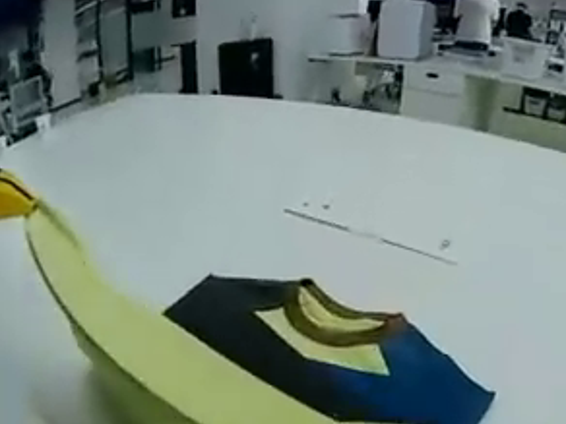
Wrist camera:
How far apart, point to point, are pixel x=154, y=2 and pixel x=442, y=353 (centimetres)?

639.7 centimetres

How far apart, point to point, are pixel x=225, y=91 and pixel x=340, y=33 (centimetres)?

93.4 centimetres

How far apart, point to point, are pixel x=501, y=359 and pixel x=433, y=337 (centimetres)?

7.0 centimetres

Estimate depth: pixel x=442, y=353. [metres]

0.337 metres from the camera.

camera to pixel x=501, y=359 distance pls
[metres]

Roughly 0.322 metres.

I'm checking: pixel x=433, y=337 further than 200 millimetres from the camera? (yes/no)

yes

